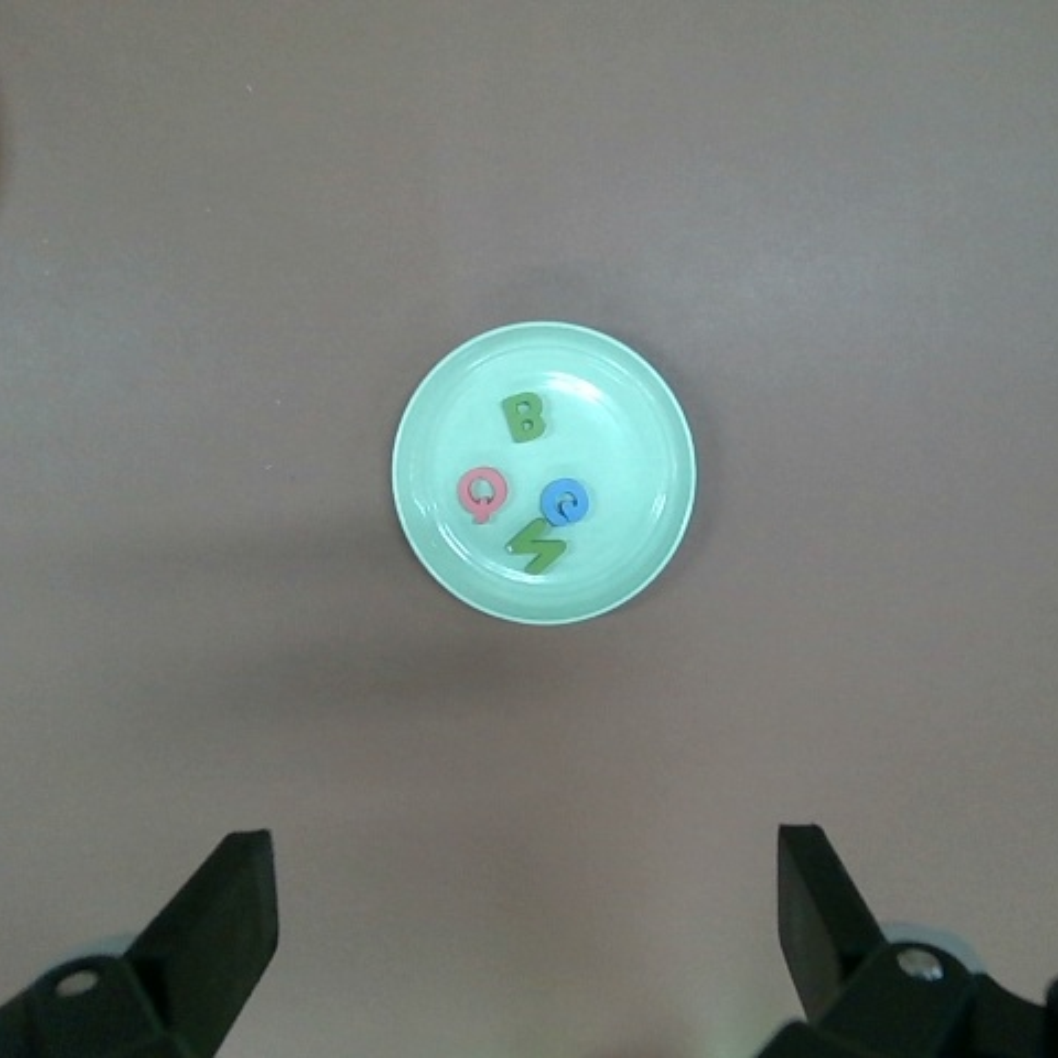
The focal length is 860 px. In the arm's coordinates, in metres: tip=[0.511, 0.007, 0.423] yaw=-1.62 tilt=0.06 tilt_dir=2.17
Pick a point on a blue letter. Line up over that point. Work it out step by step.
Blue letter: pixel (560, 503)
Spot straight below the gripper: (590, 525)
Gap right in the image ≈ -0.020 m
Gap up in the image ≈ 0.016 m
Image right, in the arm's axes = (cos(yaw), sin(yaw)) = (cos(-1.62), sin(-1.62)) = (-0.049, -0.999)
Image up, in the arm's axes = (-sin(yaw), cos(yaw)) = (0.999, -0.049)
Move = gap right × image right + gap up × image up = -0.020 × (-0.049, -0.999) + 0.016 × (0.999, -0.049) = (0.017, 0.019) m
New position = tip + move = (0.511, 0.007) + (0.017, 0.019) = (0.528, 0.026) m
Length of the move = √(0.017² + 0.019²) = 0.025 m
Lined up already (within 0.02 m)? 0.025 ≥ 0.02, so no
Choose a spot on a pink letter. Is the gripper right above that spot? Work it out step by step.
Pink letter: pixel (483, 492)
Spot straight below the gripper: (590, 525)
Gap right in the image ≈ -0.072 m
Gap up in the image ≈ 0.023 m
Image right, in the arm's axes = (cos(yaw), sin(yaw)) = (cos(-1.62), sin(-1.62)) = (-0.049, -0.999)
Image up, in the arm's axes = (-sin(yaw), cos(yaw)) = (0.999, -0.049)
Move = gap right × image right + gap up × image up = -0.072 × (-0.049, -0.999) + 0.023 × (0.999, -0.049) = (0.027, 0.071) m
New position = tip + move = (0.511, 0.007) + (0.027, 0.071) = (0.538, 0.078) m
Length of the move = √(0.027² + 0.071²) = 0.076 m
Lined up (within 0.02 m)? 0.076 ≥ 0.02, so no
